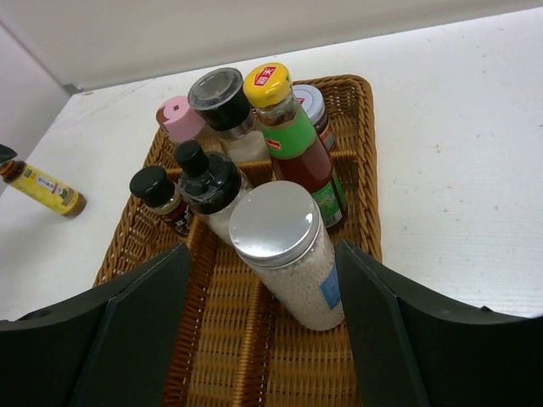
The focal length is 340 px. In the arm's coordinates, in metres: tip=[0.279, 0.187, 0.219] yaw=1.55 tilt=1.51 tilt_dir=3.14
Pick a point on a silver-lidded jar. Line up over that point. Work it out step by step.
Silver-lidded jar: pixel (280, 236)
Where the gripper would land: (339, 349)
Error right in the image ~ -0.005 m
Error up in the image ~ 0.032 m
Image right, in the arm's axes = (cos(yaw), sin(yaw)) = (cos(1.55), sin(1.55)) = (0.021, 1.000)
Image up, in the arm's axes = (-sin(yaw), cos(yaw)) = (-1.000, 0.021)
Move = error right * image right + error up * image up = -0.005 * (0.021, 1.000) + 0.032 * (-1.000, 0.021) = (-0.032, -0.004) m
New position = tip + move = (0.279, 0.187) + (-0.032, -0.004) = (0.247, 0.183) m
Length of the move = sqrt((-0.032)**2 + (-0.004)**2) = 0.032 m
Lined up before moving (within 0.02 m)? 0.032 >= 0.02, so no
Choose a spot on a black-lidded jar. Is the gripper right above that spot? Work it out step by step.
Black-lidded jar: pixel (151, 186)
Where the gripper would land: (339, 349)
Error right in the image ~ -0.149 m
Error up in the image ~ 0.141 m
Image right, in the arm's axes = (cos(yaw), sin(yaw)) = (cos(1.55), sin(1.55)) = (0.021, 1.000)
Image up, in the arm's axes = (-sin(yaw), cos(yaw)) = (-1.000, 0.021)
Move = error right * image right + error up * image up = -0.149 * (0.021, 1.000) + 0.141 * (-1.000, 0.021) = (-0.144, -0.146) m
New position = tip + move = (0.279, 0.187) + (-0.144, -0.146) = (0.135, 0.041) m
Length of the move = sqrt((-0.144)**2 + (-0.146)**2) = 0.205 m
Lined up (within 0.02 m)? 0.205 >= 0.02, so no
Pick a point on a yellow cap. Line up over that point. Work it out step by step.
Yellow cap: pixel (266, 85)
Where the gripper would land: (339, 349)
Error right in the image ~ 0.002 m
Error up in the image ~ 0.122 m
Image right, in the arm's axes = (cos(yaw), sin(yaw)) = (cos(1.55), sin(1.55)) = (0.021, 1.000)
Image up, in the arm's axes = (-sin(yaw), cos(yaw)) = (-1.000, 0.021)
Move = error right * image right + error up * image up = 0.002 * (0.021, 1.000) + 0.122 * (-1.000, 0.021) = (-0.122, 0.005) m
New position = tip + move = (0.279, 0.187) + (-0.122, 0.005) = (0.157, 0.192) m
Length of the move = sqrt((-0.122)**2 + 0.005**2) = 0.122 m
Lined up before moving (within 0.02 m)? 0.122 >= 0.02, so no
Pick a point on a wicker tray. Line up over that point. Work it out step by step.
Wicker tray: pixel (243, 354)
Where the gripper would land: (339, 349)
Error right in the image ~ -0.067 m
Error up in the image ~ -0.009 m
Image right, in the arm's axes = (cos(yaw), sin(yaw)) = (cos(1.55), sin(1.55)) = (0.021, 1.000)
Image up, in the arm's axes = (-sin(yaw), cos(yaw)) = (-1.000, 0.021)
Move = error right * image right + error up * image up = -0.067 * (0.021, 1.000) + (-0.009) * (-1.000, 0.021) = (0.008, -0.067) m
New position = tip + move = (0.279, 0.187) + (0.008, -0.067) = (0.287, 0.120) m
Length of the move = sqrt(0.008**2 + (-0.067)**2) = 0.067 m
Lined up before moving (within 0.02 m)? 0.067 >= 0.02, so no
